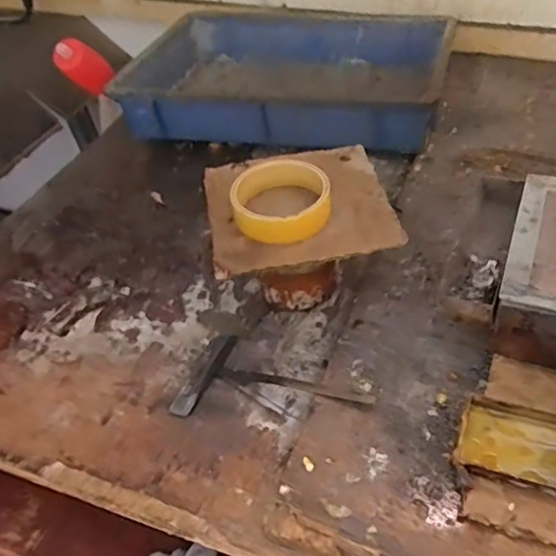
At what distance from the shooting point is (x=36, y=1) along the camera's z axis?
1151 mm

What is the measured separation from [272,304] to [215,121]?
12.35 inches

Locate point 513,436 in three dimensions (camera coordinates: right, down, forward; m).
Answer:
(0.182, 0.123, 0.417)

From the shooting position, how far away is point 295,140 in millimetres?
735

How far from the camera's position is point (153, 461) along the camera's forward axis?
1.613 ft

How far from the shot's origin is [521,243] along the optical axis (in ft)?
1.476

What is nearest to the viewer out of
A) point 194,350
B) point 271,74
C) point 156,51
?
point 194,350

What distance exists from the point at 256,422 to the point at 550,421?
24.6cm

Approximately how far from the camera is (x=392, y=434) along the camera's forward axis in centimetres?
44.7

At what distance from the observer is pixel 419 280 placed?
55.5 centimetres

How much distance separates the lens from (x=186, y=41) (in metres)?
0.930

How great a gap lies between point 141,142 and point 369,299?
1.453 ft

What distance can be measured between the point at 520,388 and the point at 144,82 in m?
0.669

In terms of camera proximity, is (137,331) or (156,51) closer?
(137,331)

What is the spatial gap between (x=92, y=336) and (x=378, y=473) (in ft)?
1.078

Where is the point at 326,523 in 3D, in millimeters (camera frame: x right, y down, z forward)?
(36, 179, 410)

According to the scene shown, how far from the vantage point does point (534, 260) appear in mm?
435

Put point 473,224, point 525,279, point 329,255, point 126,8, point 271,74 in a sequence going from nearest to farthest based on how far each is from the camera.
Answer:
point 525,279
point 329,255
point 473,224
point 271,74
point 126,8

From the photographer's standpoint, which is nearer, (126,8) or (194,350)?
(194,350)

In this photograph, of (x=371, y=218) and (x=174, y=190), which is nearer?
(x=371, y=218)

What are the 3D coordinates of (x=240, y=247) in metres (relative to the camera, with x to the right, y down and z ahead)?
(-0.030, -0.026, 0.489)

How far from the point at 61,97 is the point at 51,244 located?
614mm

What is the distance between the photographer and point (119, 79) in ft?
2.644
